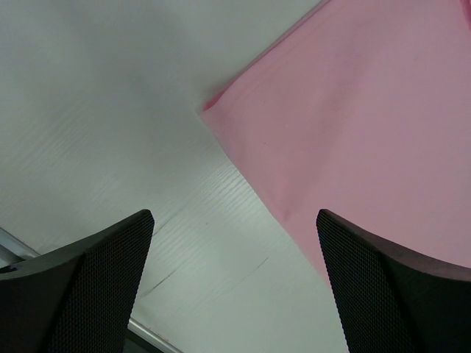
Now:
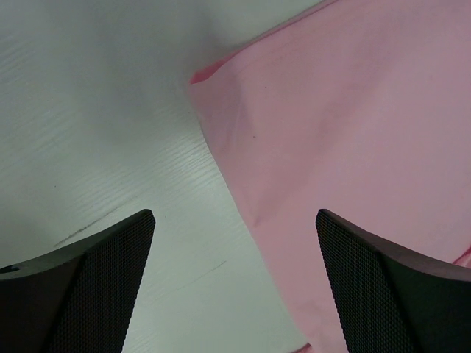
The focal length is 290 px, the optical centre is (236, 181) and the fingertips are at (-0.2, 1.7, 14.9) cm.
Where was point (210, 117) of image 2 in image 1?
[224, 134]
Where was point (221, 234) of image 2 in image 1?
[258, 233]
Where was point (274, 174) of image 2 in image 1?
[290, 172]
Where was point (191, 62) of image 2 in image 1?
[201, 95]
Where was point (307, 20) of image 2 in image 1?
[287, 40]
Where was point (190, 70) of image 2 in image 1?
[202, 102]
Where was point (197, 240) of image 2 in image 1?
[238, 241]
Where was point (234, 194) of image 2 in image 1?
[260, 195]
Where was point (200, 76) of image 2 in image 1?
[210, 104]
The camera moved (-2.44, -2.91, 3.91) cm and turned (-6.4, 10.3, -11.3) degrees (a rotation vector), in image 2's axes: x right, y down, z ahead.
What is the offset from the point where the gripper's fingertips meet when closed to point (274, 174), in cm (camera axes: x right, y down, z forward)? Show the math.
Same point in image 1: (290, 172)
Lens distortion: small
Without the rotation = (290, 172) rotated by (6.4, -10.3, 11.3) degrees = (242, 145)
Shift in x = 242 - 274 = -32 px
Pixels from centre = 242 - 236 = 6 px
Depth = (focal length * move right - pixels from centre * move ahead) / shift = (290 * (-2.44) - 6 * 3.91) / (-32) = (-707.6 - 23.46) / (-32) = -731.06 / (-32) = 22.8 cm
Right of the camera = (x - centre x) * depth / focal length = (274 - 236) * 22.8 / 290 = 3.0 cm
Down from the camera = (y - centre y) * depth / focal length = (174 - 181) * 22.8 / 290 = -0.6 cm
Offset = (right, down, depth) - fingertips = (3.0, -0.6, 22.8) - (-0.2, 1.7, 14.9) = (3.2, -2.3, 7.9) cm
Between the fingers? no
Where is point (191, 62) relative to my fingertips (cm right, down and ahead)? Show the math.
Same point in image 1: (201, 95)
Lens distortion: small
Without the rotation = (201, 95) rotated by (6.4, -10.3, 11.3) degrees = (167, 44)
Shift in x = 167 - 191 = -24 px
Pixels from centre = 167 - 236 = -69 px
Depth = (focal length * move right - pixels from centre * move ahead) / shift = (290 * (-2.44) - (-69) * 3.91) / (-24) = (-707.6 - (-269.79)) / (-24) = -437.81 / (-24) = 18.2 cm
Right of the camera = (x - centre x) * depth / focal length = (191 - 236) * 18.2 / 290 = -2.8 cm
Down from the camera = (y - centre y) * depth / focal length = (62 - 181) * 18.2 / 290 = -7.5 cm
Offset = (right, down, depth) - fingertips = (-2.8, -7.5, 18.2) - (-0.2, 1.7, 14.9) = (-2.6, -9.2, 3.3) cm
Between the fingers? no
